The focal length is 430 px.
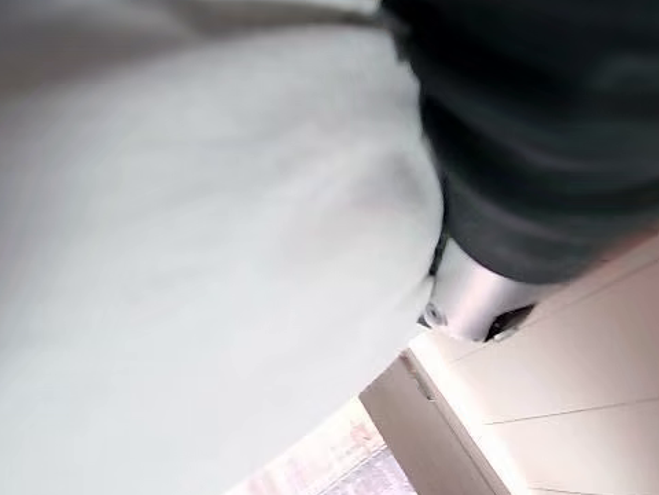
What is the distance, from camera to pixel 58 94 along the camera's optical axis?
0.073 meters

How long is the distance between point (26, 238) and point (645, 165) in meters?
0.118

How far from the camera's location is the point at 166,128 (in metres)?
0.084

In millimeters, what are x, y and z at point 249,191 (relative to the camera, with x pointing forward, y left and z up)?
(99, 19, 13)

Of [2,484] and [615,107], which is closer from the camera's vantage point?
[615,107]

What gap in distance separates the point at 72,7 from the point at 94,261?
0.047 meters

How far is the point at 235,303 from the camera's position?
0.114 m

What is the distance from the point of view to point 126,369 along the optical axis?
105mm

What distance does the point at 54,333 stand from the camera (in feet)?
0.297

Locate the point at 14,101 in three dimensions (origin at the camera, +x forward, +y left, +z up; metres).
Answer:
(0.071, 0.052, 0.024)

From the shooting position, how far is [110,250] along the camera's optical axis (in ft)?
0.295

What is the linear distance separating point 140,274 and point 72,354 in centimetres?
2.4

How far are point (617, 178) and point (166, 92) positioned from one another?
3.52 inches

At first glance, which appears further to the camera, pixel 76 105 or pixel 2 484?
pixel 2 484

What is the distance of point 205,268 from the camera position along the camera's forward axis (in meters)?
0.105

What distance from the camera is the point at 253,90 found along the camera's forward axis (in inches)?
3.46

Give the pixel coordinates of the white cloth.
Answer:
[142, 250]
